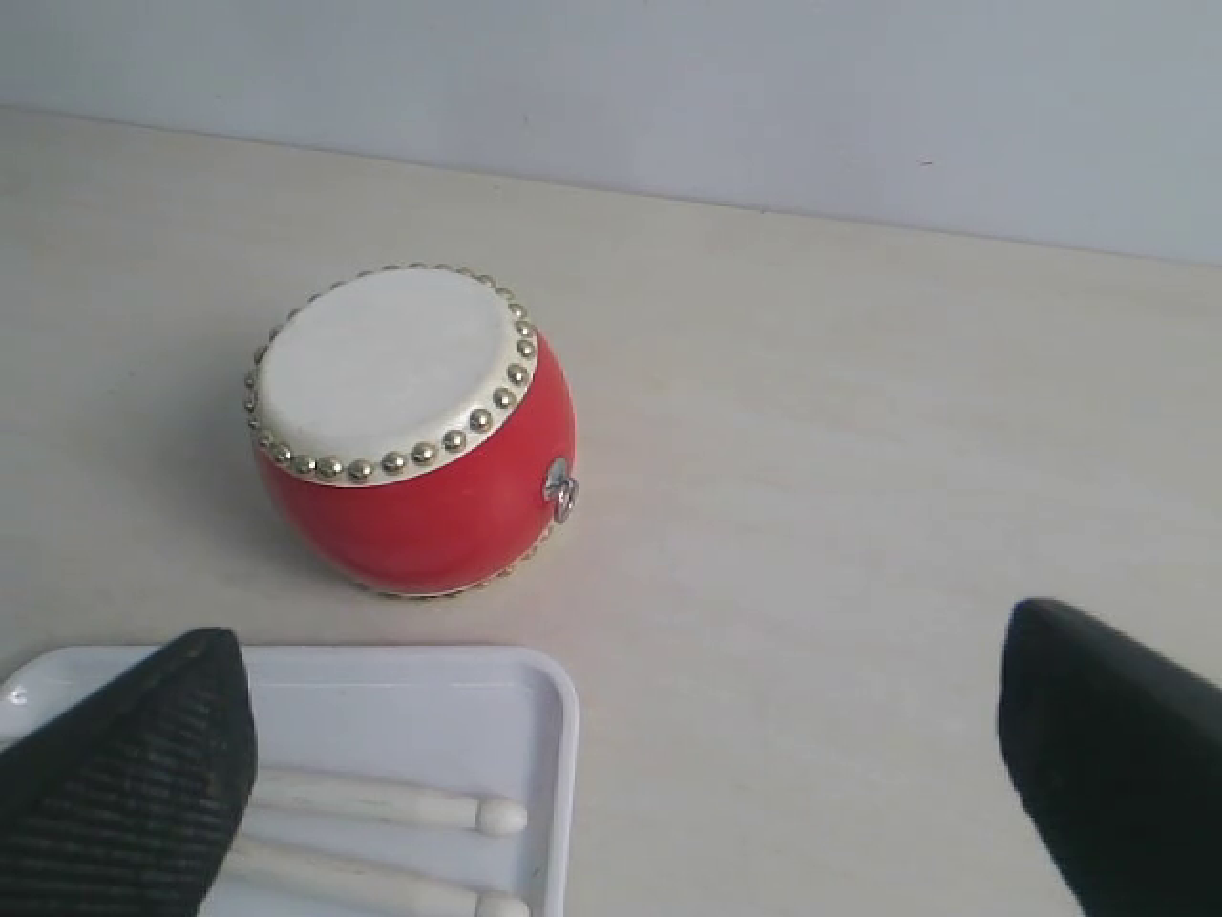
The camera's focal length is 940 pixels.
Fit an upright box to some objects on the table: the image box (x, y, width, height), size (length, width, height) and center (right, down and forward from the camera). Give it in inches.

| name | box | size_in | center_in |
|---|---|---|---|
| red drum | [246, 264, 331, 334] | [4.9, 4.4, 4.3] | [-3.1, -0.2, 16.7] |

